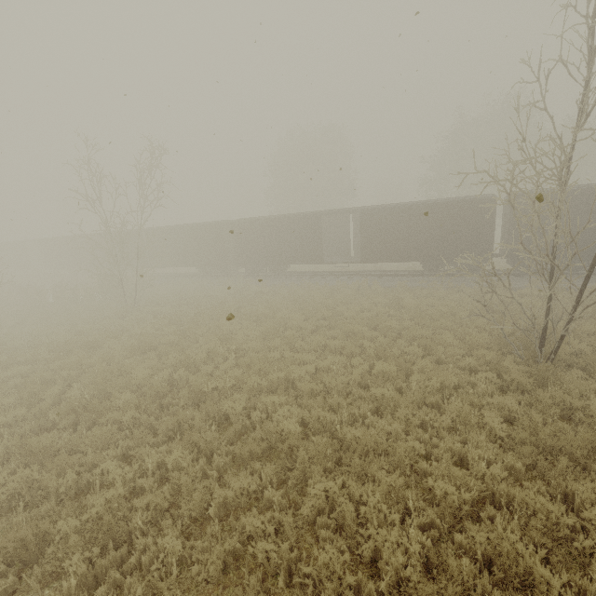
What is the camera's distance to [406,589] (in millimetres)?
3379

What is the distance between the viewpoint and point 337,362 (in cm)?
939

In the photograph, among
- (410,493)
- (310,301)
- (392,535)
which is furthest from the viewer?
(310,301)

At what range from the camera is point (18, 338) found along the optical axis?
1465 cm

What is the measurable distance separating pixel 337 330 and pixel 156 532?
8.77 m

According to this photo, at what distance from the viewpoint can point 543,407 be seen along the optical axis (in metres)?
6.60

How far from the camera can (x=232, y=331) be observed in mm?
13281

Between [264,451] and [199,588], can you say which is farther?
[264,451]

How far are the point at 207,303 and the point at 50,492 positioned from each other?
45.0ft

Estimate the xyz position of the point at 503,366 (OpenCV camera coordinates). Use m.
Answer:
(5.51, 1.84, 8.00)

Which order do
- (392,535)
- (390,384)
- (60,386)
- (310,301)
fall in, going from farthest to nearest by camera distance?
(310,301)
(60,386)
(390,384)
(392,535)

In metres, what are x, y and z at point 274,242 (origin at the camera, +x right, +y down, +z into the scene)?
(-1.87, -4.36, 23.44)

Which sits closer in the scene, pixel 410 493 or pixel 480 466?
pixel 410 493

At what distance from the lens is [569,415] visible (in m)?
6.57

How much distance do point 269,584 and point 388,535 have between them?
1725mm

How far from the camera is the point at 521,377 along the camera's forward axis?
23.9ft

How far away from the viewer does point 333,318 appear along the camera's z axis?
13312 millimetres

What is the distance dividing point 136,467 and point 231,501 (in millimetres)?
2095

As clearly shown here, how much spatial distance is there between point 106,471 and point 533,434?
8413mm

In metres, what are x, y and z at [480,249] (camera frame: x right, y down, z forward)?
(11.03, -2.96, 18.05)

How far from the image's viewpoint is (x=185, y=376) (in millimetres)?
9477

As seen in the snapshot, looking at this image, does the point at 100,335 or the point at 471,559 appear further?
the point at 100,335
